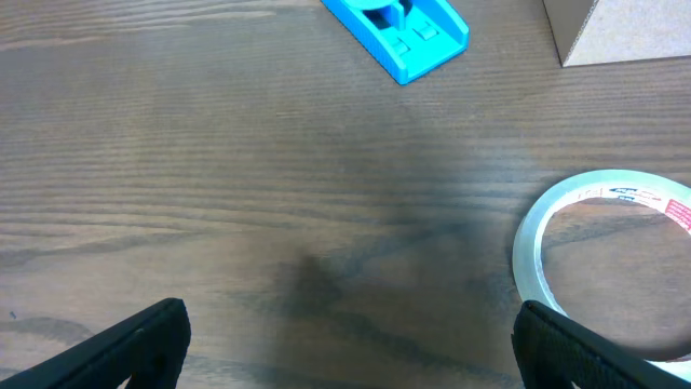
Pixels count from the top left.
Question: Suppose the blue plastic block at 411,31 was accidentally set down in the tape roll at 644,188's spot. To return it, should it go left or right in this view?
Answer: Left

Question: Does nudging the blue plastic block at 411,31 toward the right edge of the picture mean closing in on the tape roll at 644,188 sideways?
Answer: Yes

